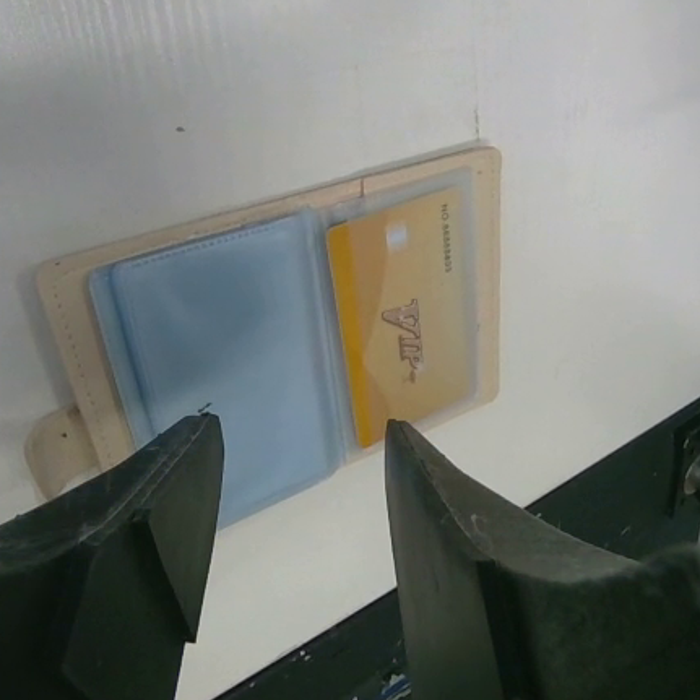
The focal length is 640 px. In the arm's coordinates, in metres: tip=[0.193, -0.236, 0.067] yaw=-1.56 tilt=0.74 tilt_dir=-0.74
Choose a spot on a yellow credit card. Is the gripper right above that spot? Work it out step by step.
Yellow credit card: at (398, 257)
Where the gripper would land: (212, 355)
Offset right in the picture ≈ 0.069 m
Offset up in the picture ≈ 0.022 m
Picture right, in the arm's axes = (cos(yaw), sin(yaw)) = (cos(-1.56), sin(-1.56)) = (0.011, -1.000)
Picture up, in the arm's axes = (-sin(yaw), cos(yaw)) = (1.000, 0.011)
Move = offset right · picture right + offset up · picture up = 0.069 · (0.011, -1.000) + 0.022 · (1.000, 0.011) = (0.023, -0.069) m
Target = tip + move = (0.193, -0.236) + (0.023, -0.069) = (0.216, -0.305) m
Distance to move = √(0.023² + (-0.069)²) = 0.073 m
Lined up (within 0.02 m)? 0.073 ≥ 0.02, so no
